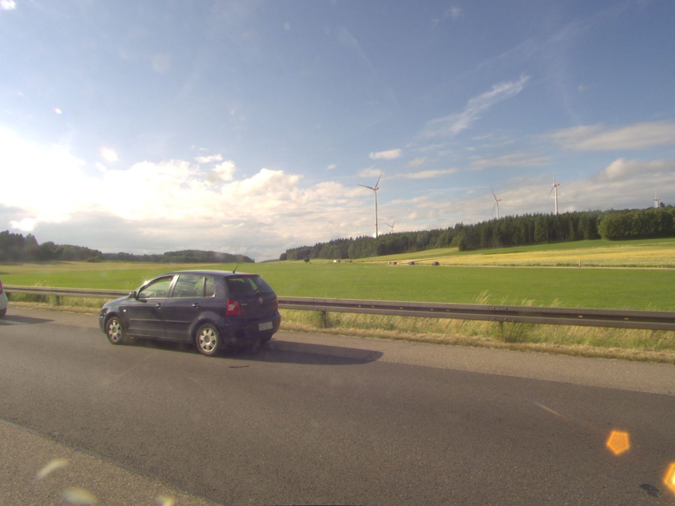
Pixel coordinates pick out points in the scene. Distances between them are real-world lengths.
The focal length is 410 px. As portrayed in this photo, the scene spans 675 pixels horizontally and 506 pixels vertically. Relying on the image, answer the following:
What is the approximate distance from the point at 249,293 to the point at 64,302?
41.5ft

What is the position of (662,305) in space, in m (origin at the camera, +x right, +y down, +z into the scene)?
(21.00, 3.29, 27.99)

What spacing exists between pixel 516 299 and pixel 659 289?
16.2 metres

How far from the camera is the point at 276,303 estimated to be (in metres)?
7.64

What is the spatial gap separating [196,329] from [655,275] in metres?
70.6

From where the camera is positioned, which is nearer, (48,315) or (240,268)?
(240,268)

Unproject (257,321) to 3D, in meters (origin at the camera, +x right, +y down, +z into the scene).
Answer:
(-1.39, 1.13, 7.04)

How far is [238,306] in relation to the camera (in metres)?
6.86

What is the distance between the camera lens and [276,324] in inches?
299

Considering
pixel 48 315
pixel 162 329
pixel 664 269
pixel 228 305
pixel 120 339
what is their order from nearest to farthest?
pixel 228 305, pixel 162 329, pixel 120 339, pixel 48 315, pixel 664 269

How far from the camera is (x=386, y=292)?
45413 millimetres

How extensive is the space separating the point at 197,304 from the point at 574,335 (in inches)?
384

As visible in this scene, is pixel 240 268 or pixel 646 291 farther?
pixel 646 291

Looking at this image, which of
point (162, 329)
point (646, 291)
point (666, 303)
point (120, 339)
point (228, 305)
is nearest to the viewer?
point (228, 305)

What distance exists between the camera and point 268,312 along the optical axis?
24.5 feet

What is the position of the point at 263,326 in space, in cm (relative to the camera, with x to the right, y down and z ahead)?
(-131, 124, 716)

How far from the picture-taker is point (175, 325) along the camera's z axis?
7183mm

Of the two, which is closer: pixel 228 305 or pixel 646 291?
pixel 228 305

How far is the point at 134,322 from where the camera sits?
303 inches

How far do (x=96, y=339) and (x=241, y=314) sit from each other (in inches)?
154

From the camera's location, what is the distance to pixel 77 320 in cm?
1140

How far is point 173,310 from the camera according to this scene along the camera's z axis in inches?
285

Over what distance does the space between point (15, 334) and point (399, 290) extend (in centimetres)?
3962
